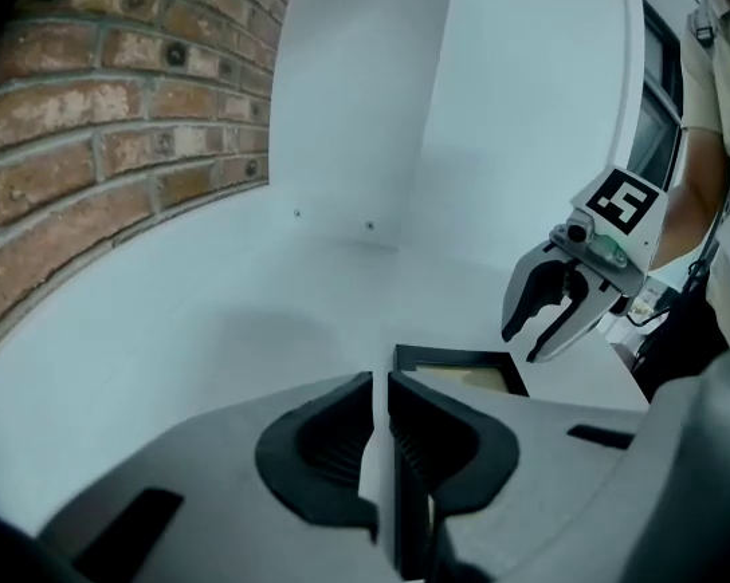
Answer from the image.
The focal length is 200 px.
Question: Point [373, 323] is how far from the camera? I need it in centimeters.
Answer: Roughly 21 cm.

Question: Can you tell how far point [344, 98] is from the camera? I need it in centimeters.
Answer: Roughly 22 cm.

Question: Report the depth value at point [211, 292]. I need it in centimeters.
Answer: Roughly 21 cm.

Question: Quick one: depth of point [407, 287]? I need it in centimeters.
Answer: Roughly 27 cm.

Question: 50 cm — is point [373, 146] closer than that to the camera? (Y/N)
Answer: Y.

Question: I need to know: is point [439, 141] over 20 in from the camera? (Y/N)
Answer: N.

